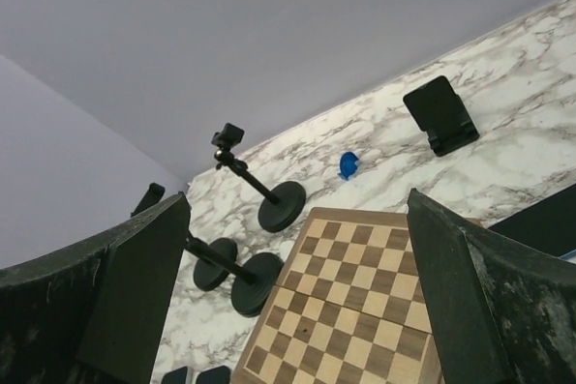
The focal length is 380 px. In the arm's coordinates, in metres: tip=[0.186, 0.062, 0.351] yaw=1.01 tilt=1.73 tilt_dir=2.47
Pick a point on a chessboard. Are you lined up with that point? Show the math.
Chessboard: at (343, 320)
Where the gripper would land if lowered vertically: below the picture
Error right in the picture ≈ -0.176 m
Error up in the picture ≈ 0.136 m
Picture right, in the arm's axes = (cos(yaw), sin(yaw)) = (cos(1.01), sin(1.01)) = (0.532, 0.847)
Picture up, in the arm's axes = (-sin(yaw), cos(yaw)) = (-0.847, 0.532)
Move = error right × picture right + error up × picture up = -0.176 × (0.532, 0.847) + 0.136 × (-0.847, 0.532) = (-0.209, -0.077) m
Goal = tip + move = (0.186, 0.062) + (-0.209, -0.077) = (-0.023, -0.015) m
Length of the move = √((-0.209)² + (-0.077)²) = 0.223 m
Lined up (within 0.02 m)? 0.223 ≥ 0.02, so no
